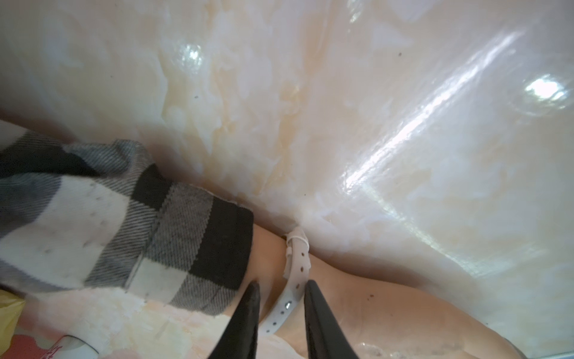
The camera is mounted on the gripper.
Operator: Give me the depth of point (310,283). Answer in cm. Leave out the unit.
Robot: 9.0
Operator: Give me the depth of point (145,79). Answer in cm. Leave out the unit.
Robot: 9.2
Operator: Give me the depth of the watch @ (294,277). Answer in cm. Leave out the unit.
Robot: 9.4
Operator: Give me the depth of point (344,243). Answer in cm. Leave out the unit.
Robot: 12.3
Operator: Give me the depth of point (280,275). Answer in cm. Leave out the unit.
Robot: 9.9
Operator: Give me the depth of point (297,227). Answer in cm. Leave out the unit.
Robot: 12.2
